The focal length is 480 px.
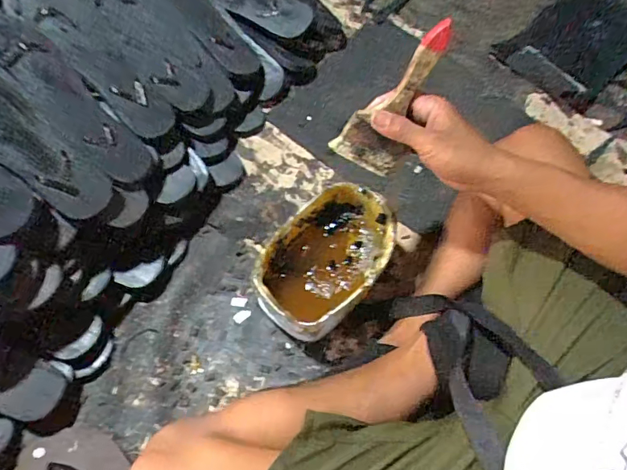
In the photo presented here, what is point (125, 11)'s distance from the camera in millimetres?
685

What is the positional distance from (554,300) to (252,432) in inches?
13.63

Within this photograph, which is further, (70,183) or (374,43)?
(374,43)

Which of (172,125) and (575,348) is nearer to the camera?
(575,348)

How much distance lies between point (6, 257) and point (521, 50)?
0.780m

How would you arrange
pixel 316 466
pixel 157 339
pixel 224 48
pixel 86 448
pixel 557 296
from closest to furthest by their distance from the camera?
pixel 316 466 < pixel 557 296 < pixel 86 448 < pixel 157 339 < pixel 224 48

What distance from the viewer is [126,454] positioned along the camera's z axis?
1.912 feet

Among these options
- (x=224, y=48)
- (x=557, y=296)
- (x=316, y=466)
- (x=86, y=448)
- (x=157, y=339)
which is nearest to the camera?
(x=316, y=466)

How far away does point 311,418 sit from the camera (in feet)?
1.555

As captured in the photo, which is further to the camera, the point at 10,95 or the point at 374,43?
the point at 374,43

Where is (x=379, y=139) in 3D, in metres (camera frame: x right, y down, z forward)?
(0.069, -0.099, 0.496)

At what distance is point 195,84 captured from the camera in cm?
71.5

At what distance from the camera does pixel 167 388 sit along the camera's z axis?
0.632 meters

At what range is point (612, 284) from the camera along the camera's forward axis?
498mm

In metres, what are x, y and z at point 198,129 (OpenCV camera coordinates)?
(-0.174, -0.160, 0.723)

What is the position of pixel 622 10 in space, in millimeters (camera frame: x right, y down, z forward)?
(516, -374, 798)

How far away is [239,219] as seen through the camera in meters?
0.719

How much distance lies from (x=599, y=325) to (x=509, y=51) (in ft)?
1.546

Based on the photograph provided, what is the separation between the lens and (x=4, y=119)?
1.745 ft

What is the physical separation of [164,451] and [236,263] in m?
0.307

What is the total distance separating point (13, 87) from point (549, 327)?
65.7cm

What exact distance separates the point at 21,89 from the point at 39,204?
0.455ft

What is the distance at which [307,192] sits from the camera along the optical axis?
736 millimetres
